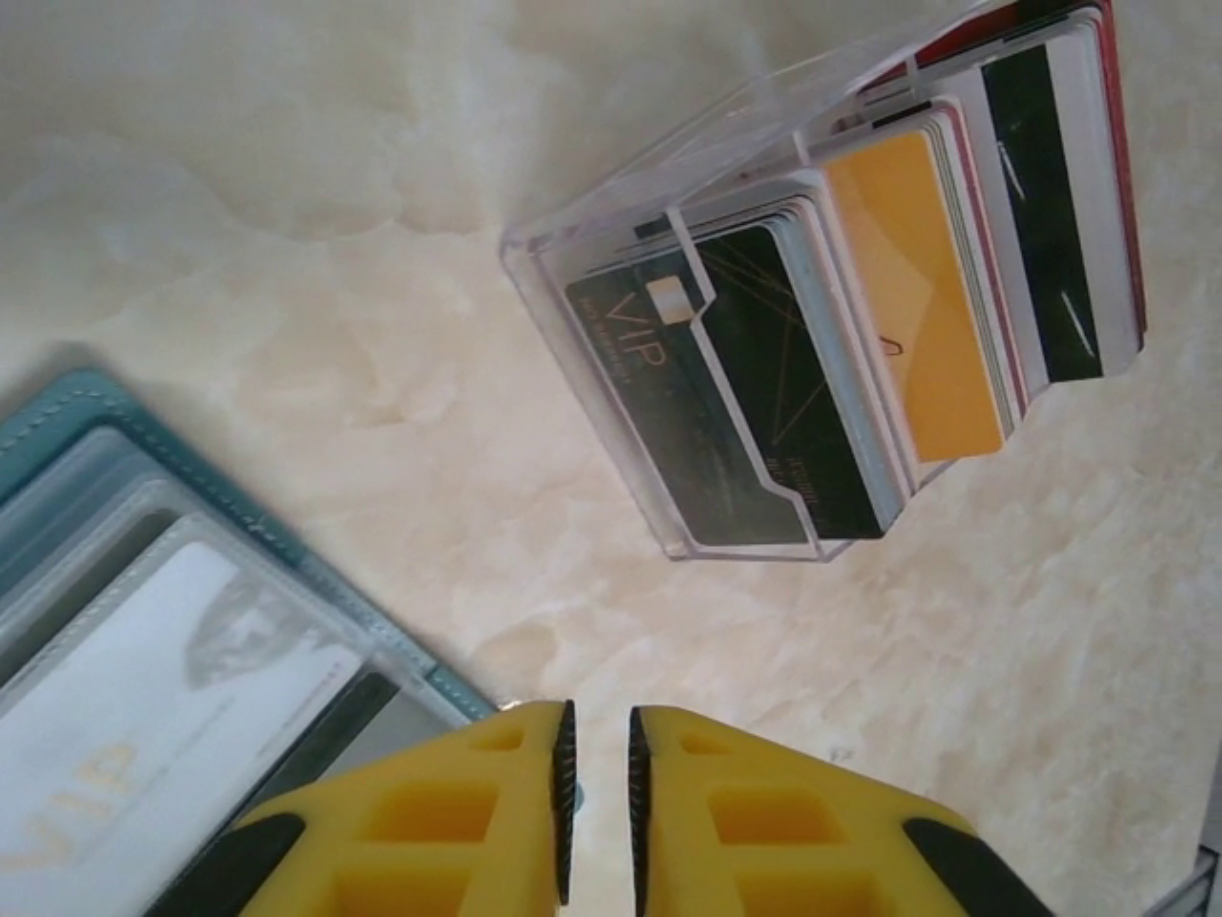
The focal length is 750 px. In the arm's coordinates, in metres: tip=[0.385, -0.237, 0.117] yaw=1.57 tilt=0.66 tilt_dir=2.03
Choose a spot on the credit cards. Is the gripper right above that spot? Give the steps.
Credit cards: at (917, 287)
Spot straight below the gripper: (359, 548)
Gap right in the image ≈ 0.114 m
Gap up in the image ≈ 0.061 m
Image right, in the arm's axes = (cos(yaw), sin(yaw)) = (cos(1.57), sin(1.57)) = (0.001, 1.000)
Image up, in the arm's axes = (-sin(yaw), cos(yaw)) = (-1.000, 0.001)
Move = gap right × image right + gap up × image up = 0.114 × (0.001, 1.000) + 0.061 × (-1.000, 0.001) = (-0.061, 0.114) m
Target = tip + move = (0.385, -0.237) + (-0.061, 0.114) = (0.324, -0.123) m
Length of the move = √((-0.061)² + 0.114²) = 0.129 m
Lined up (within 0.02 m)? 0.129 ≥ 0.02, so no
